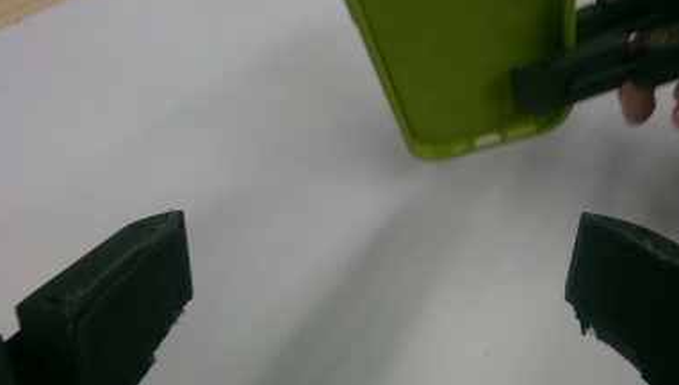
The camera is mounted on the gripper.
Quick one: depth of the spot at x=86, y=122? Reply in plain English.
Roughly 23.4 cm.

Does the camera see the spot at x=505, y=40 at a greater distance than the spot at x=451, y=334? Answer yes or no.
No.

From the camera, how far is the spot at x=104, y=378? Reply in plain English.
6.0 cm, roughly.

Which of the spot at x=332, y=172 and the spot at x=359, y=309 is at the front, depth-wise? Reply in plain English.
The spot at x=359, y=309 is closer.

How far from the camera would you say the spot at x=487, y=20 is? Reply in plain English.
It's 14.8 cm away.

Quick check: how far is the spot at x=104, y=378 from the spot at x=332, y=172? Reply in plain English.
~18.2 cm

